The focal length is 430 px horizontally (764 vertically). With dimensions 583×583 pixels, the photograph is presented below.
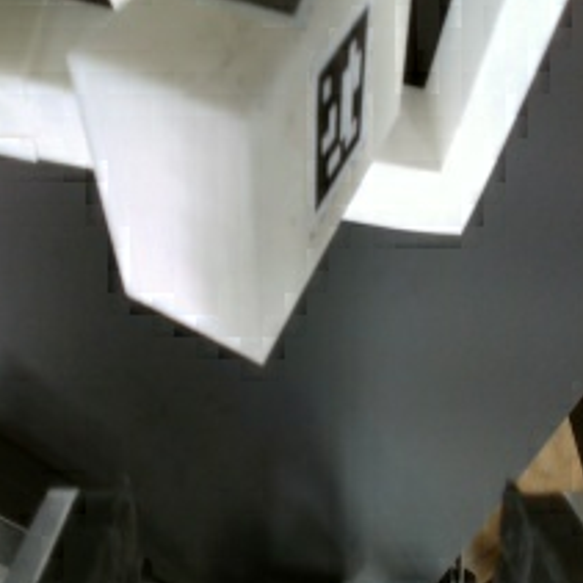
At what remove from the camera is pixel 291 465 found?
0.354 m

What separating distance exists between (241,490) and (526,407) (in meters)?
0.226

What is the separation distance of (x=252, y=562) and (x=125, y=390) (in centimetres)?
21.3

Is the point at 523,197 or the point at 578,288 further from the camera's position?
the point at 578,288

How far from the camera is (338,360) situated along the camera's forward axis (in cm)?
28.6

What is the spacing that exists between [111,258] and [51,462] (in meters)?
0.158

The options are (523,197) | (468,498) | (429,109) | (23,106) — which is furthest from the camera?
(468,498)

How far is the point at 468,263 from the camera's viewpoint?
246 mm

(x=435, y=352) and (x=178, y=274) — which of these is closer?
(x=178, y=274)

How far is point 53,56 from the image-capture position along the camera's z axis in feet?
0.496

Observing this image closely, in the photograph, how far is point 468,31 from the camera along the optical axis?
159 millimetres

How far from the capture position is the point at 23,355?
0.269 m

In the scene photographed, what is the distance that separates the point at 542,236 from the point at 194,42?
0.732ft

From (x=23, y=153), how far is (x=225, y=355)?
0.464 ft

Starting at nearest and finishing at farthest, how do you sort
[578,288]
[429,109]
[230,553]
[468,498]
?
[429,109] → [578,288] → [468,498] → [230,553]

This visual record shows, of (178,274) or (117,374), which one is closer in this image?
(178,274)

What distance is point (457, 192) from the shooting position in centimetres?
17.8

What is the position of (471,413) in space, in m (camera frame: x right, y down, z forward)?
(0.132, 0.050, 0.324)

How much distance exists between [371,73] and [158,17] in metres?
0.050

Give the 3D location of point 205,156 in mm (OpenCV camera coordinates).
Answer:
(-15, -13, 74)

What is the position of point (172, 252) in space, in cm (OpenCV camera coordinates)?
(-2.4, -0.4, 8.8)

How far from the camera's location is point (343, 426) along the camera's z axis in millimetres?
328

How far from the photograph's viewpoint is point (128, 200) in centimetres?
8.6
